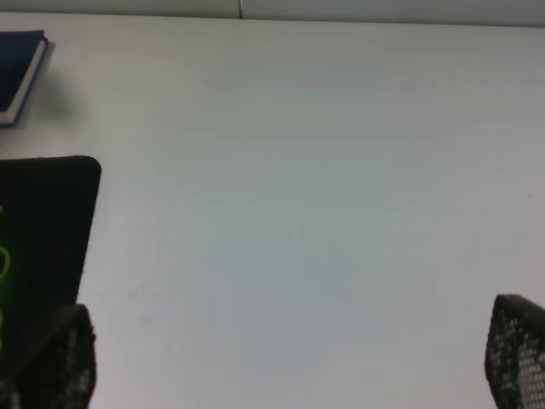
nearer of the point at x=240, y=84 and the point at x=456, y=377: The point at x=456, y=377.
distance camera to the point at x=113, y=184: 48.6 cm.
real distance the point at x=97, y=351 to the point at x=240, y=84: 32.7 cm.
